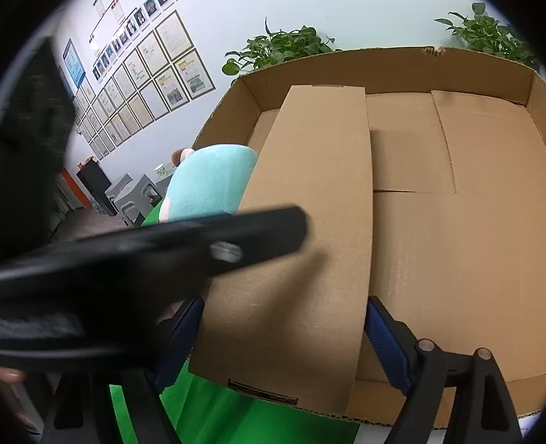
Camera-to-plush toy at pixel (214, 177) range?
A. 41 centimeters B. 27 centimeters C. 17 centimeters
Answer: C. 17 centimeters
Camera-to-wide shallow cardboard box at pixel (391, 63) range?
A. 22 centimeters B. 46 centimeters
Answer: A. 22 centimeters
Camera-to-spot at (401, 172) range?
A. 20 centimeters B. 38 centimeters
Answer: A. 20 centimeters
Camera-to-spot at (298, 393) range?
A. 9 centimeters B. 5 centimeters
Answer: A. 9 centimeters
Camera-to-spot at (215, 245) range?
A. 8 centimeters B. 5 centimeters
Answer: A. 8 centimeters
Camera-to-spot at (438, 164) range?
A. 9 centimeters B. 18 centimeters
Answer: B. 18 centimeters
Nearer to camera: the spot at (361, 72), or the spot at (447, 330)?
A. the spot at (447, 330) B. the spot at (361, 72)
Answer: A. the spot at (447, 330)
